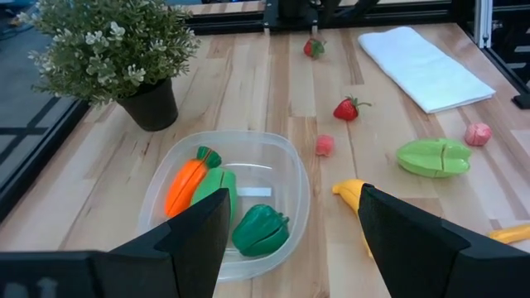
(1) What offset, measured in the gripper's frame, separates the fingertips from the potted plant @ x=124, y=45 in centimetres?
Solution: left: 17.5 cm; up: 6.5 cm; forward: 23.0 cm
(2) Gripper needs to go left or right to reach the carrot @ x=192, y=173?
Solution: left
(3) Distance of the dark green pepper @ x=260, y=235 from the gripper fingertips in centimetres?
Solution: 15.8 cm
(4) I need to know whether the green vegetable @ x=433, y=157 is less than 70 cm from the hand's fingertips.
Solution: yes
(5) How far forward must the end effector still travel before its fingertips draw level with the carrot @ x=192, y=173 in centimetres?
Solution: 18.6 cm
